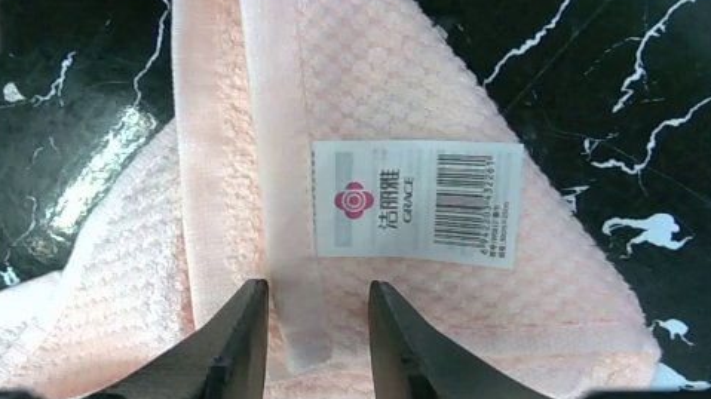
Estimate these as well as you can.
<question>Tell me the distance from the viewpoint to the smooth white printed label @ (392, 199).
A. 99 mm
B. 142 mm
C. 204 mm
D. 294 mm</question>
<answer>B</answer>
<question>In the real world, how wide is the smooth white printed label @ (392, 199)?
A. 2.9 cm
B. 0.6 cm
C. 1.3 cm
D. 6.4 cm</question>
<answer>A</answer>
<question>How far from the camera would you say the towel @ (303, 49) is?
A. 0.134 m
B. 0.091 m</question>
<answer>A</answer>
